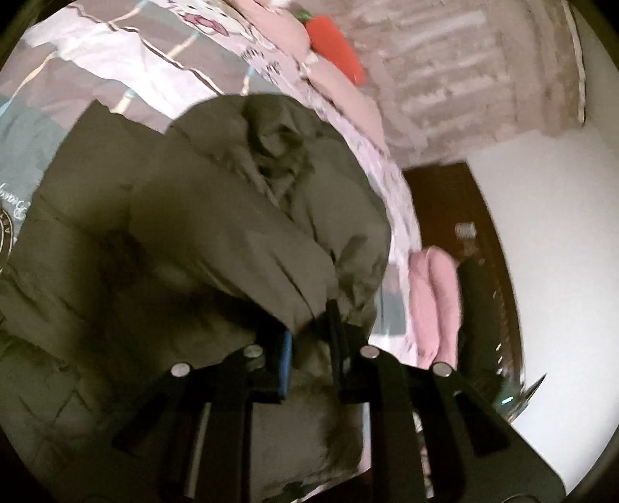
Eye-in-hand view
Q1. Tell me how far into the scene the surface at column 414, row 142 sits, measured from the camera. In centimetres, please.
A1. 144.5 cm

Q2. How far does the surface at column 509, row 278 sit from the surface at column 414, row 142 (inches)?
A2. 43.6 in

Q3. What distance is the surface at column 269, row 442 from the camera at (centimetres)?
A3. 22.4 cm

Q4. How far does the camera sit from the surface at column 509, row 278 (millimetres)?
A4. 1051 mm

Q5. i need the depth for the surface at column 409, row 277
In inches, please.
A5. 39.4 in

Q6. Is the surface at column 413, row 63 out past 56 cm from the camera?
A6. yes

